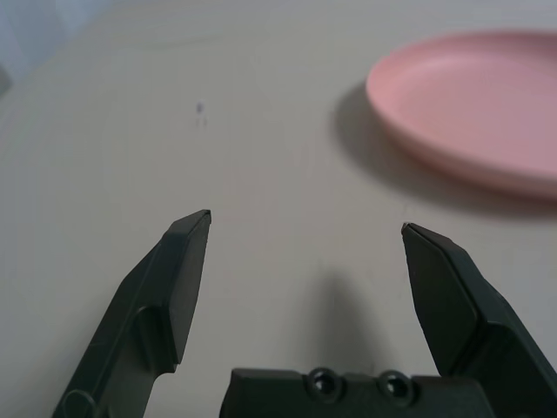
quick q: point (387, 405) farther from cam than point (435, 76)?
no
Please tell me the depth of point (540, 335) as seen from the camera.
approximately 13.7 cm
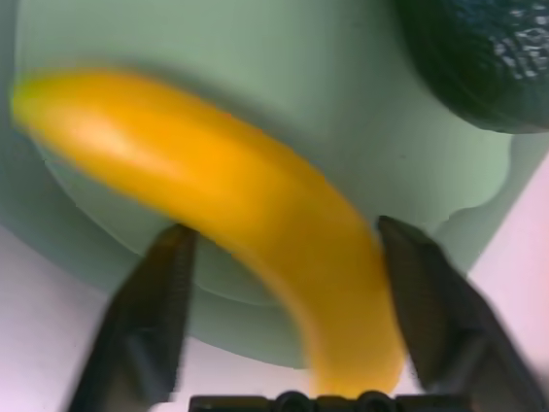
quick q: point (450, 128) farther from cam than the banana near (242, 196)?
yes
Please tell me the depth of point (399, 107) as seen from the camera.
approximately 14.9 cm
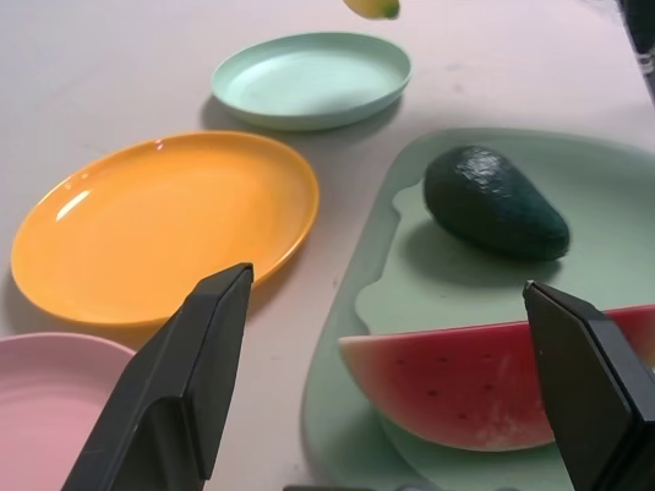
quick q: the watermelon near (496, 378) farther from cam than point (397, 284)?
no
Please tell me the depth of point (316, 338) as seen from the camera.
approximately 23.6 cm
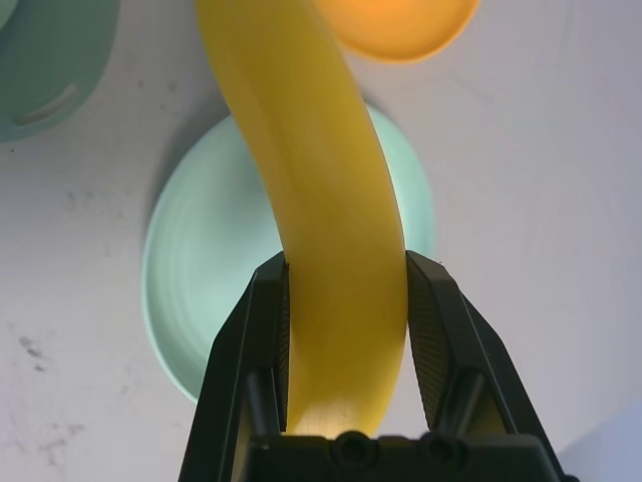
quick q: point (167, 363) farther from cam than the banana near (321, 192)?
yes
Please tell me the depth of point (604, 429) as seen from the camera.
approximately 52.3 cm
